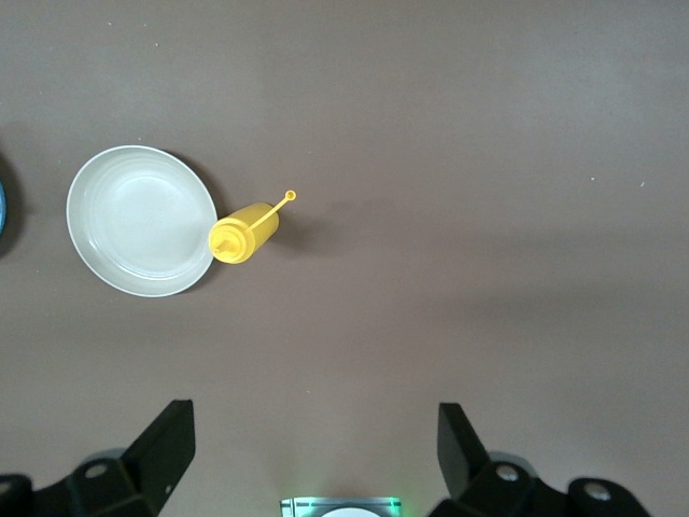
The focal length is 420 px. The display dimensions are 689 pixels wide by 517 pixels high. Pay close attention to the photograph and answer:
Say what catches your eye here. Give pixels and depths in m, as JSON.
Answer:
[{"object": "table", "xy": [318, 451], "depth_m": 0.648}]

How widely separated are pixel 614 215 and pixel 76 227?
0.705m

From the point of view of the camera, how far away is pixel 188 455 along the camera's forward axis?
14.7cm

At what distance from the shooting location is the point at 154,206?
1.808ft

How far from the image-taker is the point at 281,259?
568 mm

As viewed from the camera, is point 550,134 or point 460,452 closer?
point 460,452

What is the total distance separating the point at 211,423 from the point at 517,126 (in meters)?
0.608

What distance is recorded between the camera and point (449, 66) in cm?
49.9

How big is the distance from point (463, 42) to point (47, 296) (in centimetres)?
65.7

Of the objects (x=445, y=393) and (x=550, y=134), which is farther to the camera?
(x=445, y=393)

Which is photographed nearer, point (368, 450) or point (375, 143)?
point (375, 143)

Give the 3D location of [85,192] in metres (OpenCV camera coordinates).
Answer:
(-0.340, -0.089, 0.537)

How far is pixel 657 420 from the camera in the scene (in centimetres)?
61.5

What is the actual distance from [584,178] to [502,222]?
11.5 cm

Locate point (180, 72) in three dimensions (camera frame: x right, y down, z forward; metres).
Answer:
(-0.206, -0.232, 0.510)

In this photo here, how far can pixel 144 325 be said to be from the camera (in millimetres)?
602

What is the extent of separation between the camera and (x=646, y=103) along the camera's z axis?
503 millimetres

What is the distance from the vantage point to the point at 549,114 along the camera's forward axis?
1.672 feet
